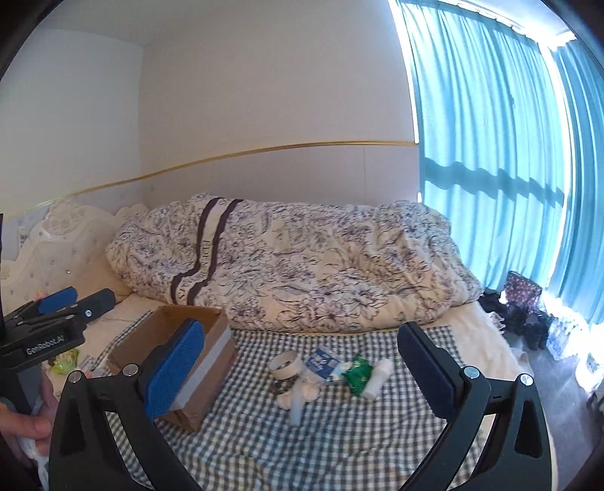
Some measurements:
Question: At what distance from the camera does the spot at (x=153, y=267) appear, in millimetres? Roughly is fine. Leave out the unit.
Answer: 823

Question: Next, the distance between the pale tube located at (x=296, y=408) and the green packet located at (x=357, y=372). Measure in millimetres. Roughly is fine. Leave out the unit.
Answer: 152

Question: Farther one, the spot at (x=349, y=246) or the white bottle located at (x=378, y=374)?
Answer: spot at (x=349, y=246)

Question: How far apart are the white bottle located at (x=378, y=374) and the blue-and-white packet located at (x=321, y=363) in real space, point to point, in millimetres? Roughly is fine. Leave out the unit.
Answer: 128

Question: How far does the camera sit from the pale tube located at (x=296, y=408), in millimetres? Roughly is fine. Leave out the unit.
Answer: 401

